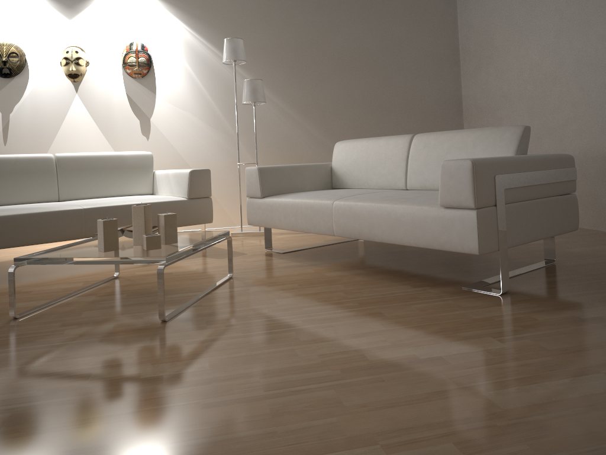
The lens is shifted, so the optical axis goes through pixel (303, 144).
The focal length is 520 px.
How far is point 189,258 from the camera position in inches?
134

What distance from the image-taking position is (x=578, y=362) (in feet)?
4.80

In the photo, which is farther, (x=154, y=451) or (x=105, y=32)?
(x=105, y=32)

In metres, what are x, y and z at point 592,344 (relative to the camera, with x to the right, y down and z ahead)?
(0.89, 0.61, 1.59)

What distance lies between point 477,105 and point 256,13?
93.8 inches

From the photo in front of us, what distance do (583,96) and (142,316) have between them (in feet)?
11.2

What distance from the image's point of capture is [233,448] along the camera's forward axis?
110 cm

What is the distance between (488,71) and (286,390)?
4.30 m

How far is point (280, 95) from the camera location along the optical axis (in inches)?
199

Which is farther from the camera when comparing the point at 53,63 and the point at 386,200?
the point at 53,63

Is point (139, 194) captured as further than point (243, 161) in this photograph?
No

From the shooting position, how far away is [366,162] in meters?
3.46

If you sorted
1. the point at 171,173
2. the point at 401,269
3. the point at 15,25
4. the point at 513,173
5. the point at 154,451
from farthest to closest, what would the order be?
the point at 15,25
the point at 171,173
the point at 401,269
the point at 513,173
the point at 154,451

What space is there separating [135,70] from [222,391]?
3792 millimetres

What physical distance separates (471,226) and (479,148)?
802mm

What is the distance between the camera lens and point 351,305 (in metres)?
2.13

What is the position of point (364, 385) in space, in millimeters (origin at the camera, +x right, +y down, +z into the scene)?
(162, 639, 1374)

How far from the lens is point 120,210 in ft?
10.9

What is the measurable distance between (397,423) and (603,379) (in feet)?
1.94

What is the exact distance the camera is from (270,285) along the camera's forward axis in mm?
2548

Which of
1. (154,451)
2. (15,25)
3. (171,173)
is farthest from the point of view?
(15,25)

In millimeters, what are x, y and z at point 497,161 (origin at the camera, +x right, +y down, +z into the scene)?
(834, 72, 2216)

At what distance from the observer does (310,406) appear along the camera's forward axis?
1.28 meters
